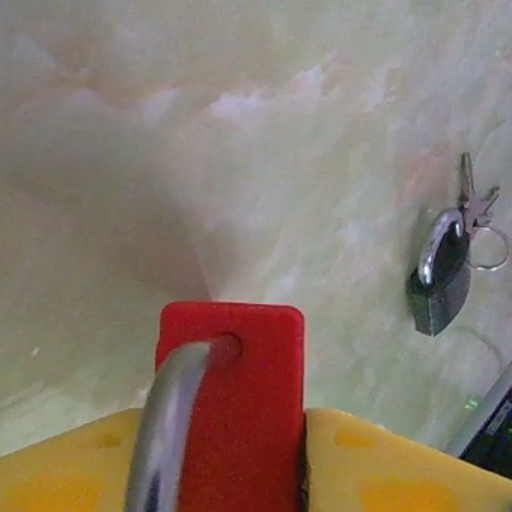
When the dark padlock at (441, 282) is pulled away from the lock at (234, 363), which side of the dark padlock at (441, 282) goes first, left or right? right
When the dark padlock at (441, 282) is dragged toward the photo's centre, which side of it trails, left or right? right
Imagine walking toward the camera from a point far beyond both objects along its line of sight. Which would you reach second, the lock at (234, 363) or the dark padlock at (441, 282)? the lock
